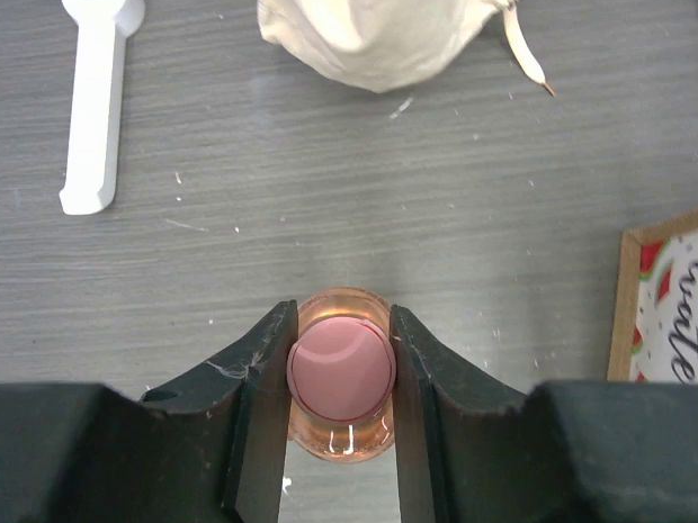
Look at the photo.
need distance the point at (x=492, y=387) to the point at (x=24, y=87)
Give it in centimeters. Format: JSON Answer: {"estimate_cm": 47}
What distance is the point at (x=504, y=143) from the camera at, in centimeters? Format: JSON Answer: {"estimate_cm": 33}
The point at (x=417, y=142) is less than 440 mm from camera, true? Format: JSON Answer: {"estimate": true}
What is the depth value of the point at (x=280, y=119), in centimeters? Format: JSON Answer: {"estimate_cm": 35}
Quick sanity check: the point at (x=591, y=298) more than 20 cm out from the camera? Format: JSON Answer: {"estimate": true}
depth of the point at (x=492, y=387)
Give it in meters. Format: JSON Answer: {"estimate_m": 0.08}
